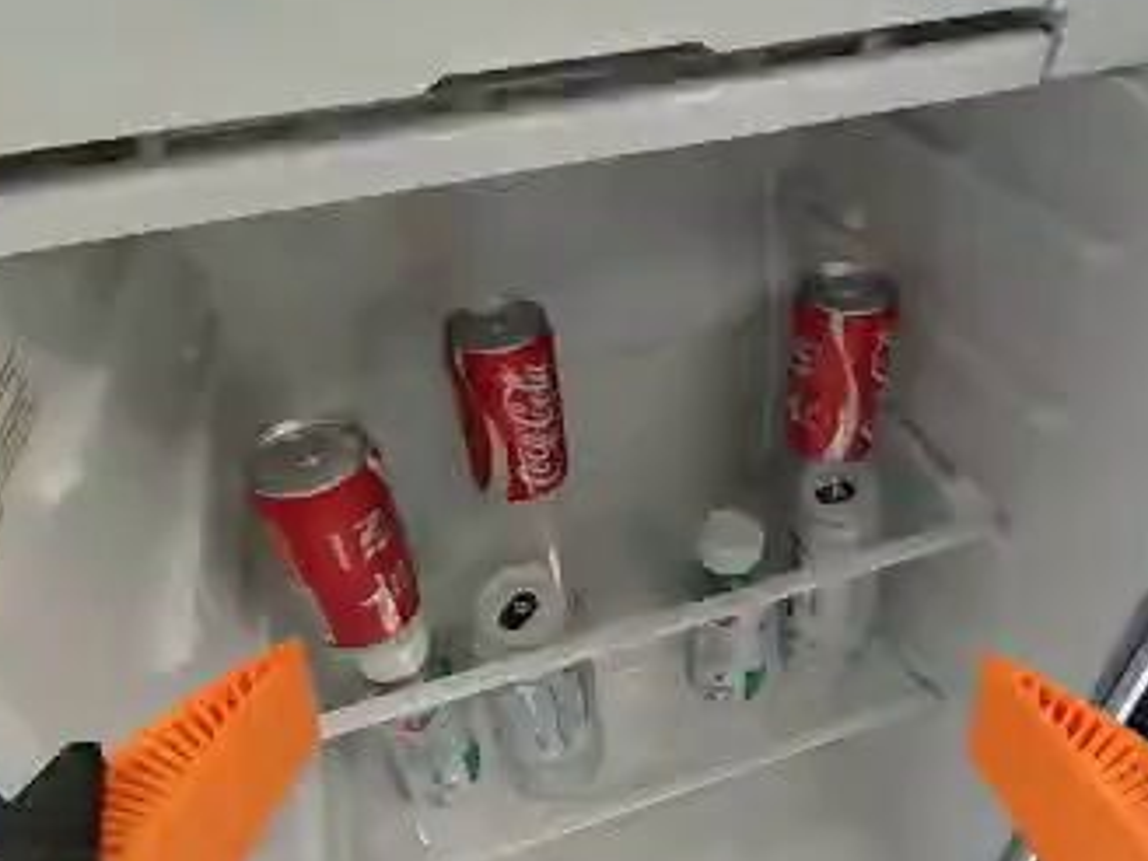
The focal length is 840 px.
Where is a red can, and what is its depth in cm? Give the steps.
Position in the image: (848, 306)
Edges: (833, 461), (849, 262)
Size in pixels = √((849 - 833)² + (461 - 262)²) = 200 px
Physical size ≈ 11.3 cm
Depth = focal length · physical size / size in pixels = 840 · 11.3 / 200 = 47.5 cm
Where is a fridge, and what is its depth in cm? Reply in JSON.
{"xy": [64, 26], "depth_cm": 18.8}
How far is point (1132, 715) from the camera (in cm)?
41.7
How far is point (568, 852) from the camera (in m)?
0.690
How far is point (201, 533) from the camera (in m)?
0.359
